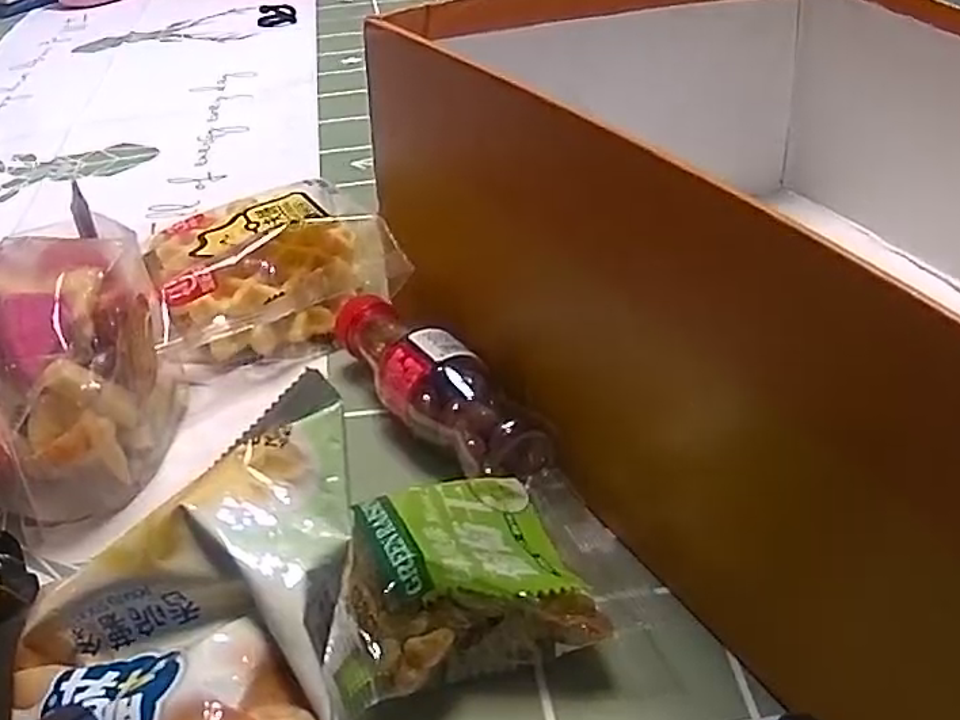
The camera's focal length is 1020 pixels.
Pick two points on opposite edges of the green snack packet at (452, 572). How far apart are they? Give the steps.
True span ≈ 5.0 cm
Edges: (429, 484), (479, 674)
Span in pixels = √((479 − 429)² + (674 − 484)²) = 196 px
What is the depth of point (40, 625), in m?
0.22
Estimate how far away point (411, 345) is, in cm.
31.2
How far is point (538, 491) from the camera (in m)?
0.29
